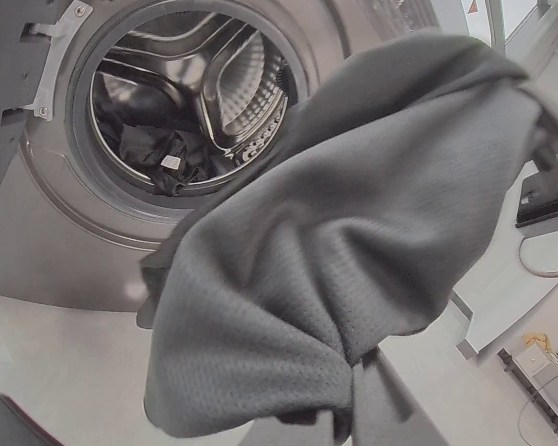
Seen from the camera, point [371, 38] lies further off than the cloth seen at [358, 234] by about 199 mm.
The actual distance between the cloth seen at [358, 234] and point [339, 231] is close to 6 mm.
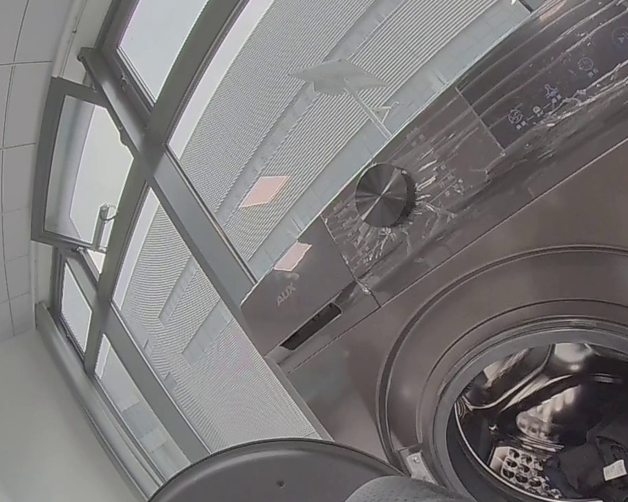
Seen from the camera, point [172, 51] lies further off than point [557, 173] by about 1465 mm.
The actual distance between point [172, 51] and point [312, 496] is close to 1988 mm.
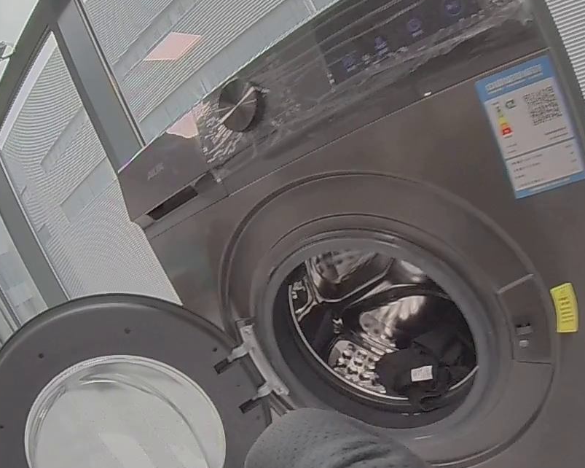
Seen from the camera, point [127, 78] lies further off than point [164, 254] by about 962 mm.
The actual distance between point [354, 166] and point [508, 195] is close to 153 mm.
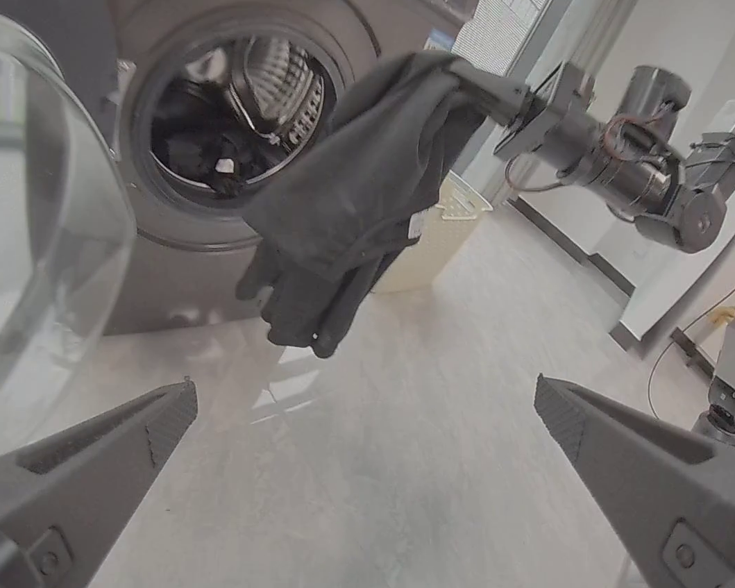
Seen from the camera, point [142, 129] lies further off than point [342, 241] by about 78 mm.
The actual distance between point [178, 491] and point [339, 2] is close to 761 mm.
